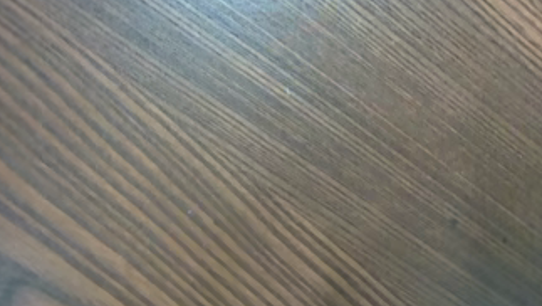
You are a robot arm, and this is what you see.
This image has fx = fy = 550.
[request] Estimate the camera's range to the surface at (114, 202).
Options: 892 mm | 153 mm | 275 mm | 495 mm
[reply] 275 mm
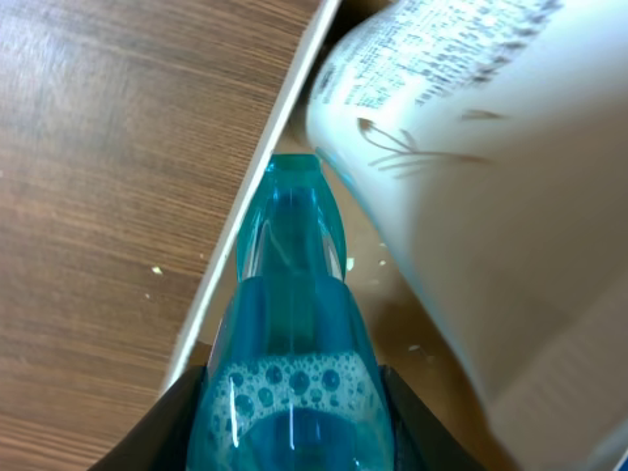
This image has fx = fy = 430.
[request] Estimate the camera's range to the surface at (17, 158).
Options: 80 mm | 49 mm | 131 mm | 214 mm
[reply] 214 mm
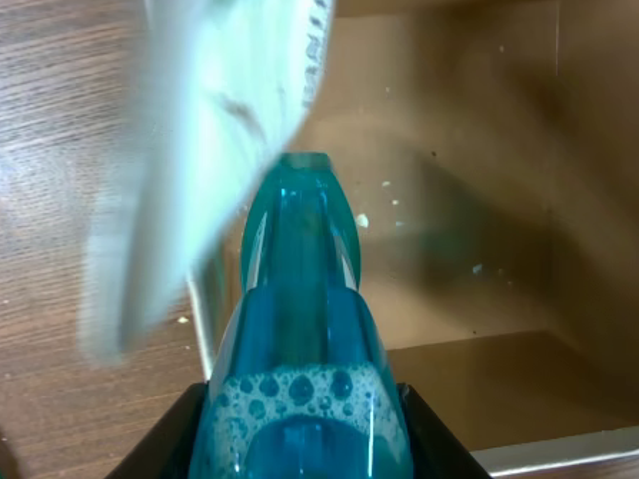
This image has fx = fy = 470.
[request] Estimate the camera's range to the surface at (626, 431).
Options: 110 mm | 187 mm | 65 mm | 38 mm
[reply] 187 mm
